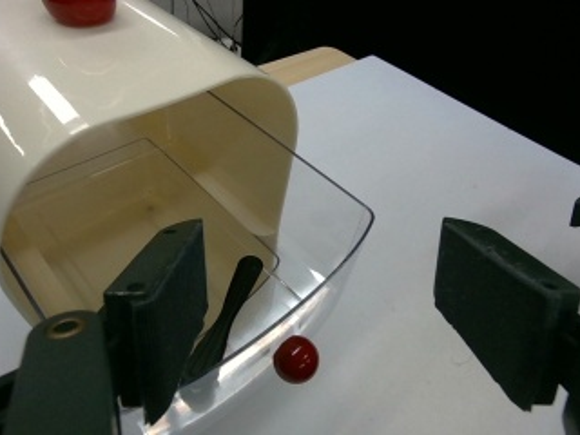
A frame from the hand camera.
(1) What is the distance between the camera and the bread box seen at (115,100)?
Solution: 0.116 meters
(2) Tell me how far into the scene the spot at pixel (162,241) sits, measured from the camera.
Solution: 0.085 meters
(3) At what distance from the camera does the spot at pixel (305,202) appear?
Solution: 0.199 meters
(4) Camera-to-spot at pixel (396,343) range?
Solution: 0.308 meters
